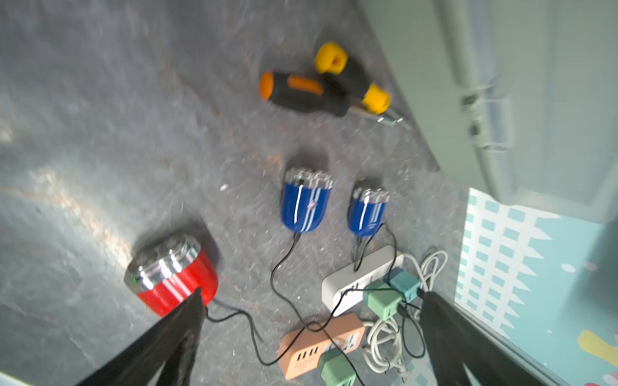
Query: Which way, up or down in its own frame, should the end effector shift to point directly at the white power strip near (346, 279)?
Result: Move down.
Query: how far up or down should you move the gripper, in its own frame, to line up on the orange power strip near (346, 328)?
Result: Go 29 centimetres down.
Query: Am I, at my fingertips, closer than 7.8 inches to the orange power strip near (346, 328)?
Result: no
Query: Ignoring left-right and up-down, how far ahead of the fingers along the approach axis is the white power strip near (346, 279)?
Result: It's 18 centimetres.
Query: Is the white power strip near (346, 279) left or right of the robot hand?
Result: It's right for the white power strip near (346, 279).
